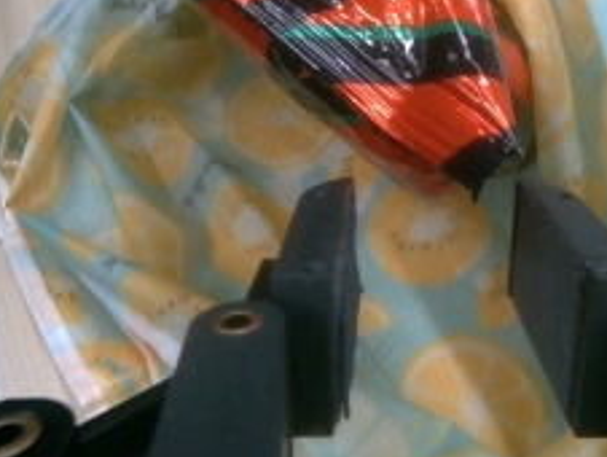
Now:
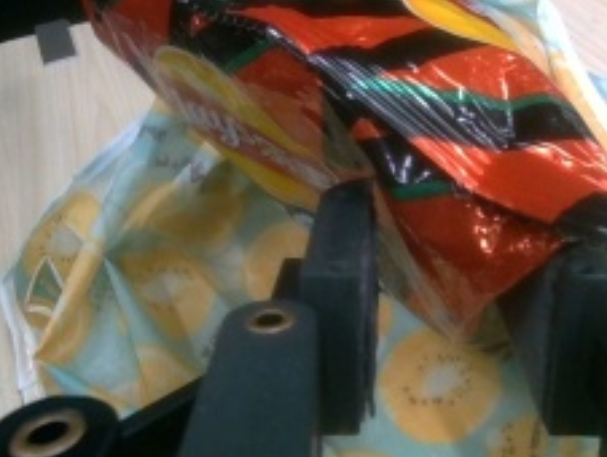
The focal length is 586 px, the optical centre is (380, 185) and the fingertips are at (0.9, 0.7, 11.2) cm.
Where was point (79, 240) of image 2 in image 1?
[42, 89]
